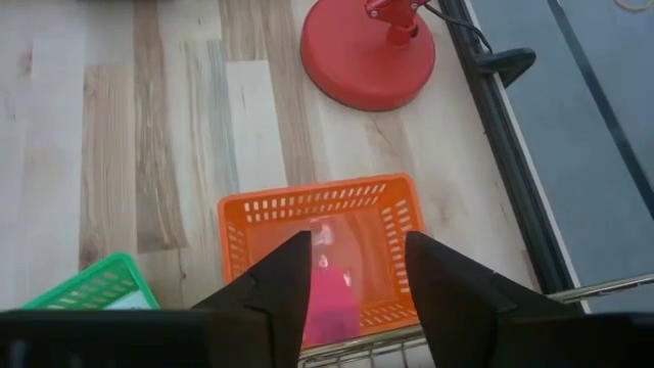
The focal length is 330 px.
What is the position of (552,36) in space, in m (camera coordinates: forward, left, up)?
(1.693, -1.156, 0.775)

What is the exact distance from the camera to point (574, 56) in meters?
1.674

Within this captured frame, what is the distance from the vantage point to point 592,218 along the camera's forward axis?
1372mm

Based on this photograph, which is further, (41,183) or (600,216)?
(600,216)

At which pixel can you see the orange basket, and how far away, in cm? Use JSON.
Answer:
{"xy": [306, 204], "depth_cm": 27.8}

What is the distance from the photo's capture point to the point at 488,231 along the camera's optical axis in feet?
1.078

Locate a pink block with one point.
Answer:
(329,301)

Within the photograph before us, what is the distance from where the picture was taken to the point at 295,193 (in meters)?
0.256

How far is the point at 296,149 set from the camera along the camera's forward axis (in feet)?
1.053

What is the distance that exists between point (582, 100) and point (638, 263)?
0.767m

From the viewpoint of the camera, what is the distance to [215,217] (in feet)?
0.953

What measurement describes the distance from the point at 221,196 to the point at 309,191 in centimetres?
9.0

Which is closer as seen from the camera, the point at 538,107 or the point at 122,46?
the point at 122,46

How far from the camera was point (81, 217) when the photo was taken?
272mm

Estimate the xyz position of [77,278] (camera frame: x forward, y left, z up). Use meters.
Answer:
(0.208, 0.160, -0.059)

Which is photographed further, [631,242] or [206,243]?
[631,242]

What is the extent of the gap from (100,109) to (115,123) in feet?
0.065

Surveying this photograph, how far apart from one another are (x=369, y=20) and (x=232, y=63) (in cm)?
15.0

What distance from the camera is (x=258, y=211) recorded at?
0.265 m
